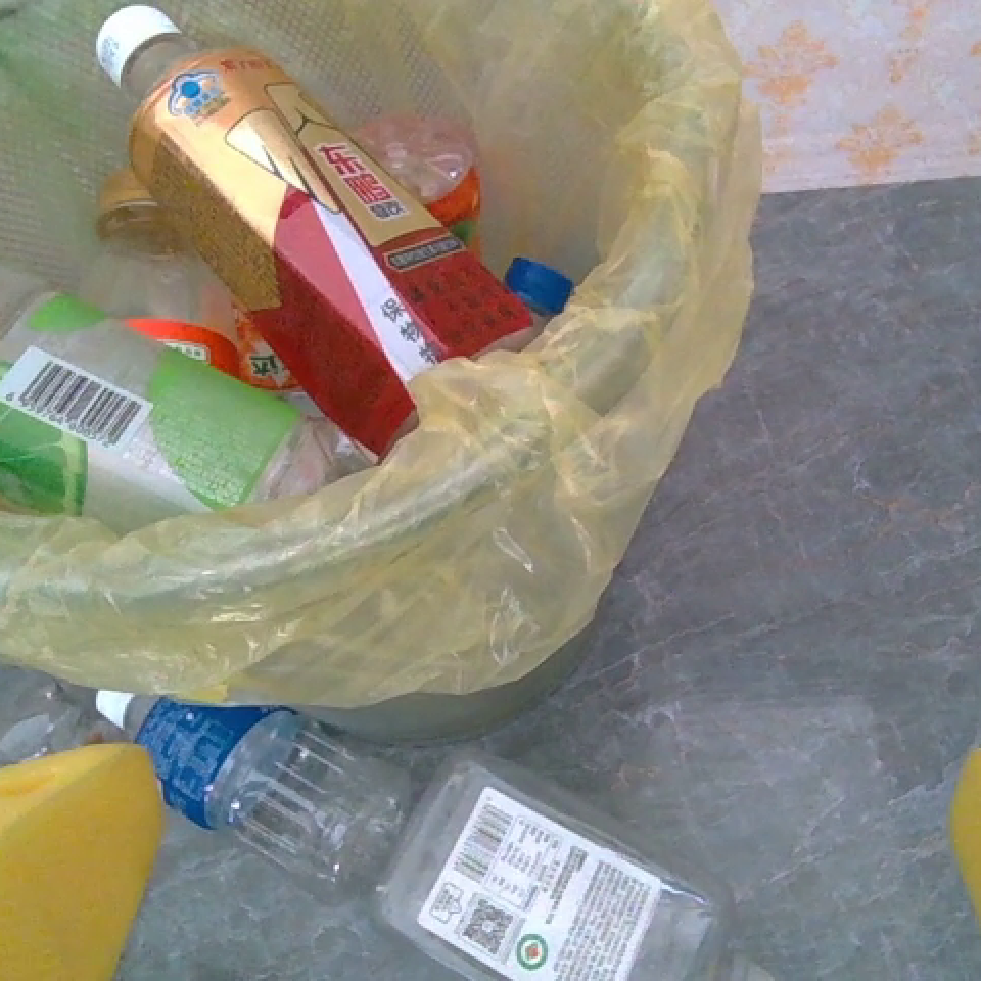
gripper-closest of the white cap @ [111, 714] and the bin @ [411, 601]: The bin
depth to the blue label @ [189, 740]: 357 mm
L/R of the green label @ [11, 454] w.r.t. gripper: Left
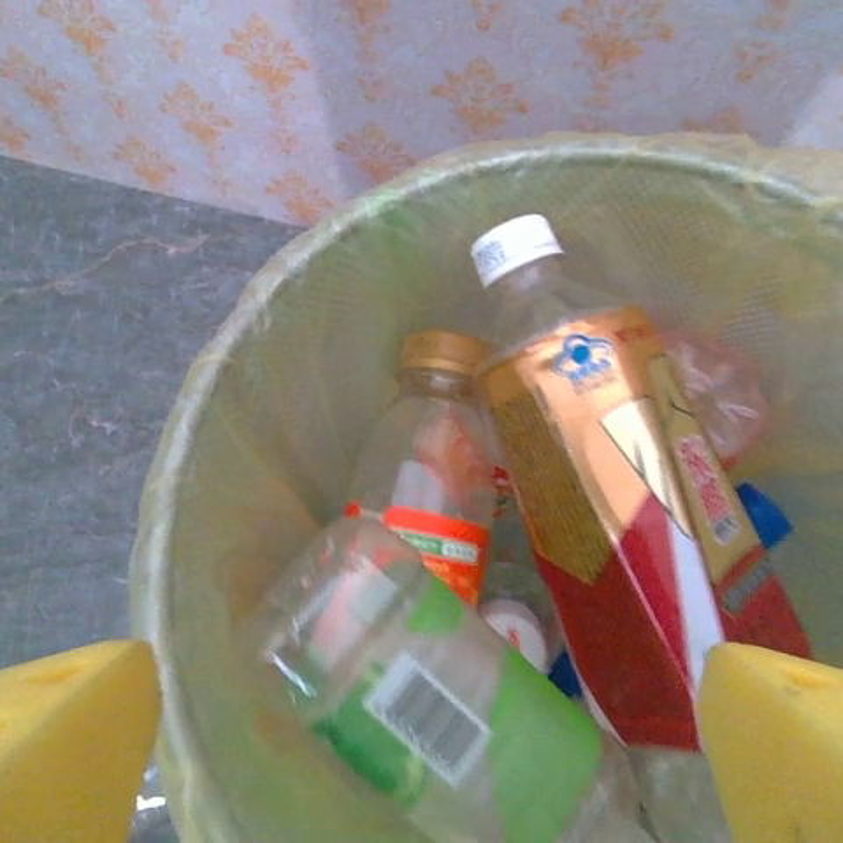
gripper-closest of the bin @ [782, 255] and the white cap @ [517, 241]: The white cap
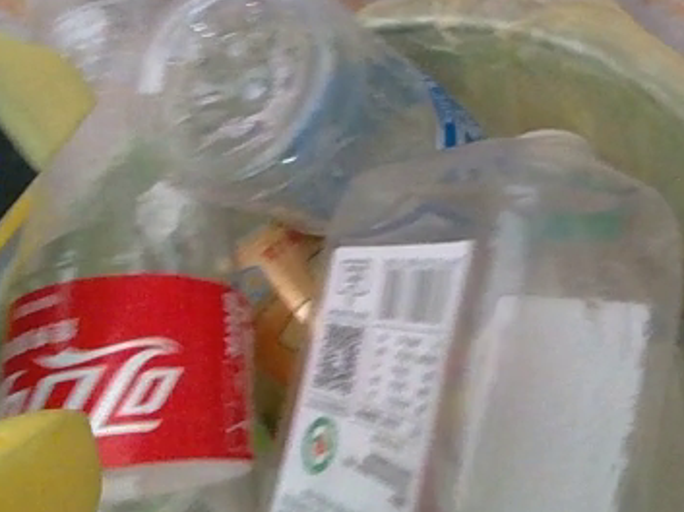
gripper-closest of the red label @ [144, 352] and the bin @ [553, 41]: The red label
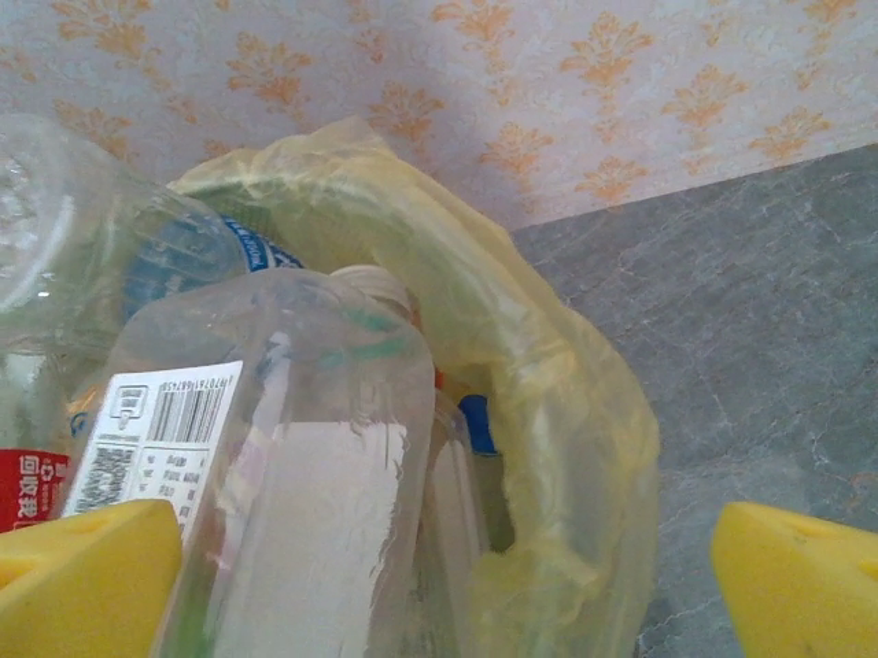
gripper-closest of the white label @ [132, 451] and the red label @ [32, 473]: The white label
